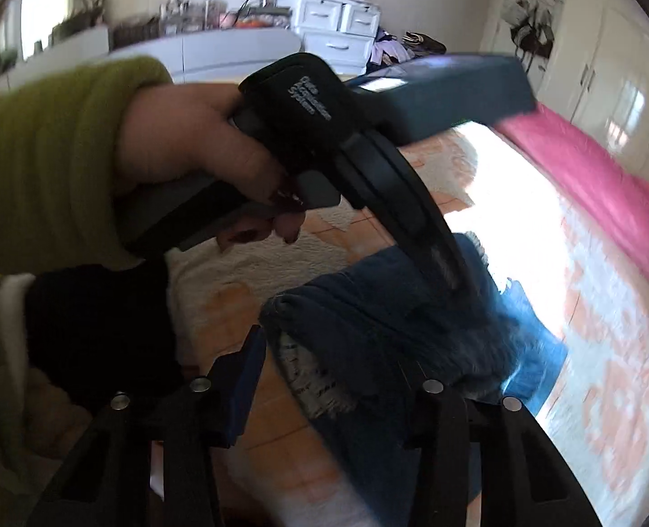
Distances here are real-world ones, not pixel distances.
<question>Determine the distance from the spot at (355, 318) to the spot at (262, 34).</question>
<answer>1.385 meters</answer>
<question>Along the viewing direction, how far away is the spot at (450, 108)?</question>
<answer>0.076 meters</answer>
<question>For this image, determine the depth of the spot at (262, 34).</question>
<answer>0.949 meters</answer>
<question>Would you say the spot at (329, 444) or the spot at (391, 58) is farther from the camera?</question>
<answer>the spot at (391, 58)</answer>
<question>Does the spot at (355, 318) appear closer to the camera than the spot at (245, 361) in this picture?</question>
<answer>no</answer>
<question>Camera distance of the spot at (304, 484)?</question>
<answer>0.137 meters</answer>
<question>How far are the spot at (245, 361) and the spot at (391, 58) from each other?</question>
<answer>1.919 meters</answer>
